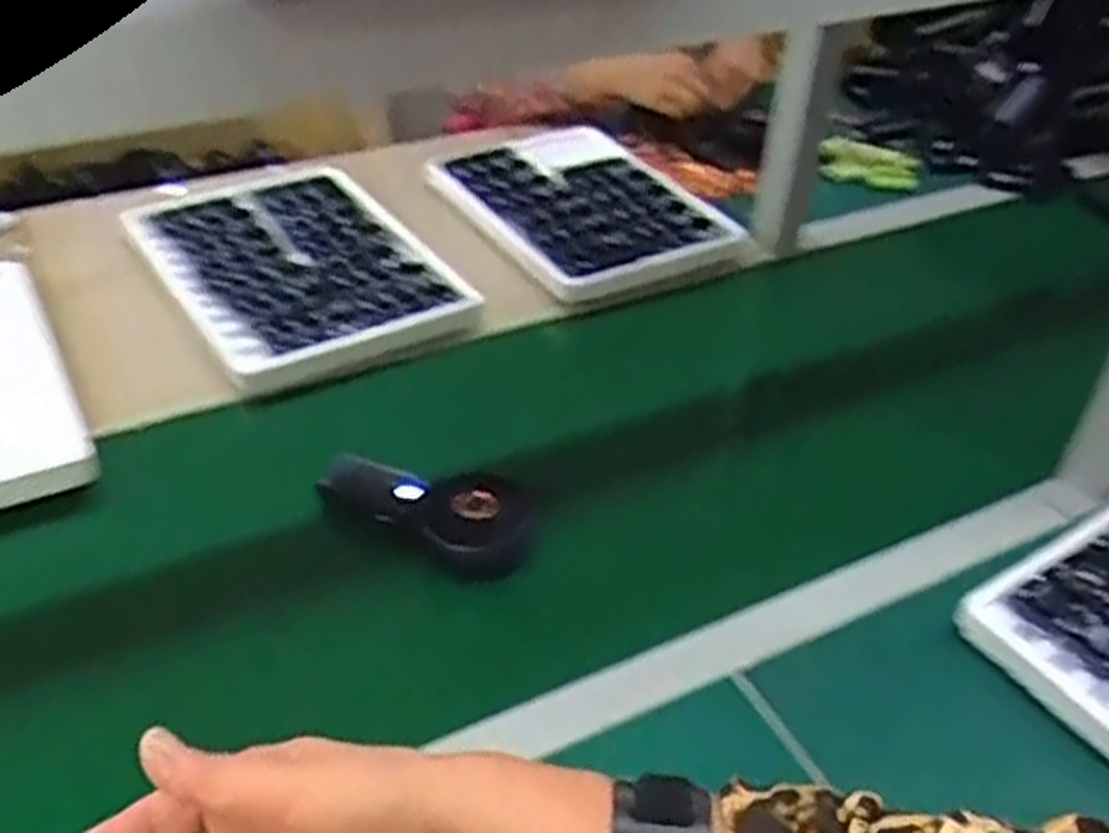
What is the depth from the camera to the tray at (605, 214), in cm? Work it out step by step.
Edges: (425, 166), (747, 241)
Actual span parallel to the image plane ≈ 35.8 cm
Span in pixels = √((747 - 425)² + (241 - 166)²) = 331 px
Focal length ≈ 1090 px
Depth = focal length · actual span / span in pixels = 1090 · 35.8 / 331 = 117.9 cm
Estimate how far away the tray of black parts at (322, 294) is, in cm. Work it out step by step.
Edges: (121, 215), (479, 316)
Actual span parallel to the image plane ≈ 37.4 cm
Span in pixels = √((479 - 121)² + (316 - 215)²) = 372 px
Depth = focal length · actual span / span in pixels = 1090 · 37.4 / 372 = 109.6 cm
